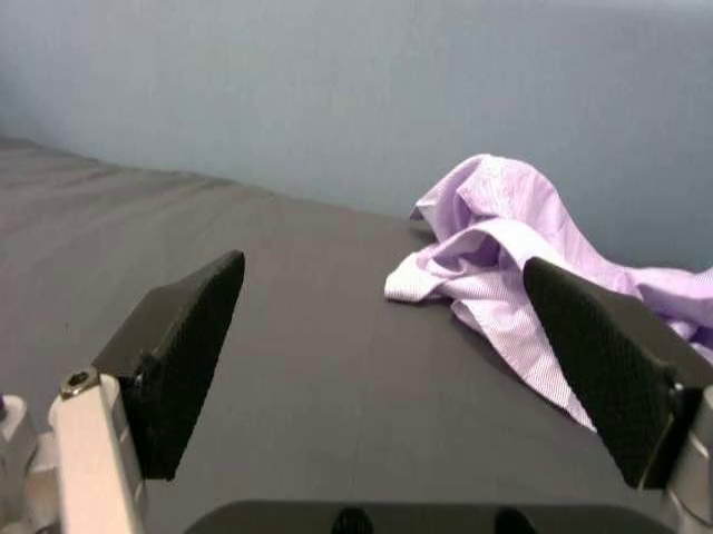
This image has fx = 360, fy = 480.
- point-to-point distance point x=46, y=47–point x=711, y=249 (cm): 137.8
- distant one of point x=49, y=338, point x=86, y=56: point x=86, y=56
- camera-to-point x=575, y=436 distance (cm): 33.0
- point x=575, y=436 → point x=574, y=199 length (cm): 48.0
- viewer distance to point x=257, y=364 (cm): 36.4
- depth at point x=574, y=199 (cm): 69.5
- camera depth of point x=46, y=47 (cm): 75.2
